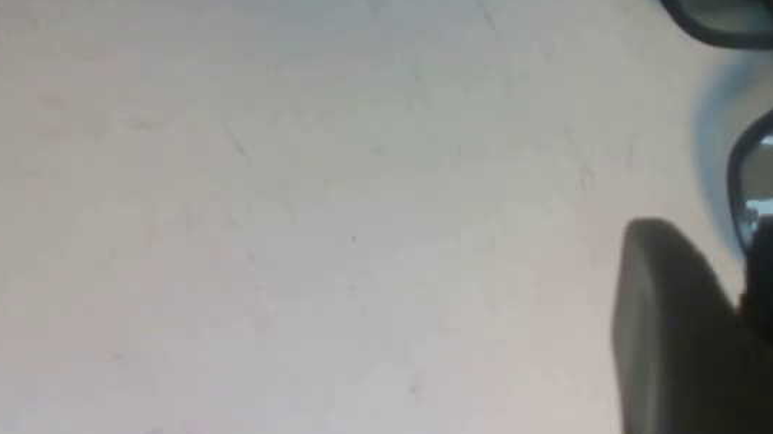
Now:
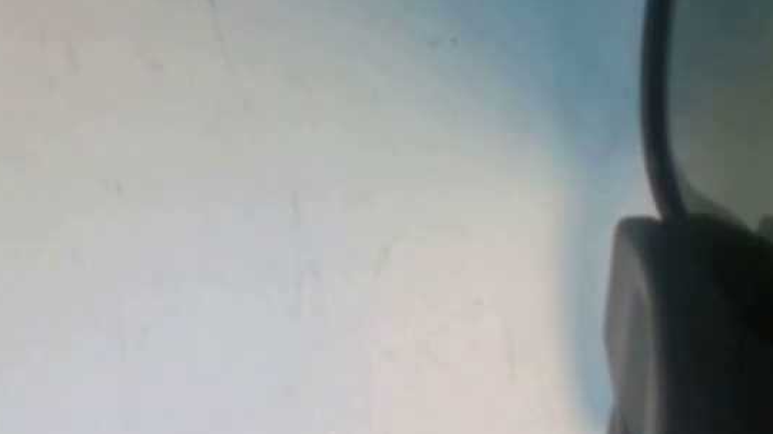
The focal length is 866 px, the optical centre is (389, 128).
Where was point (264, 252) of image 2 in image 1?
[564, 174]
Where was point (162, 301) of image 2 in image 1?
[511, 225]
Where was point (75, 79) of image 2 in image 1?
[427, 103]
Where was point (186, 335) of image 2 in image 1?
[532, 243]
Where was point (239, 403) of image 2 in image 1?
[577, 278]
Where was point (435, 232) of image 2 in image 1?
[665, 127]
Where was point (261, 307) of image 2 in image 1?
[572, 209]
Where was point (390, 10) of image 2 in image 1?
[596, 3]
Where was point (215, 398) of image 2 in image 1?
[561, 280]
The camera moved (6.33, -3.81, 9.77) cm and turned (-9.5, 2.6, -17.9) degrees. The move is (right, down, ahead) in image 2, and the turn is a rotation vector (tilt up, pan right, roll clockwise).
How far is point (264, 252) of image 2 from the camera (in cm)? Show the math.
In image 1: (564, 174)
Lens distortion: small
Without the rotation = (564, 174) rotated by (9.5, -2.6, 17.9) degrees = (524, 78)
Parallax in x = 524 - 264 = 260 px
Pixels from centre = 524 - 389 = 135 px
Depth = (focal length · move right - pixels from centre · move ahead) / parallax = (866 · 6.33 - 135 · 9.77) / 260 = (5481.78 - 1318.95) / 260 = 4162.83 / 260 = 16.0 cm
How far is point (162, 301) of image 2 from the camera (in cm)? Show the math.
In image 1: (511, 225)
Lens distortion: small
Without the rotation = (511, 225) rotated by (9.5, -2.6, 17.9) degrees = (458, 109)
Parallax in x = 458 - 162 = 296 px
Pixels from centre = 458 - 389 = 69 px
Depth = (focal length · move right - pixels from centre · move ahead) / parallax = (866 · 6.33 - 69 · 9.77) / 296 = (5481.78 - 674.13) / 296 = 4807.65 / 296 = 16.2 cm
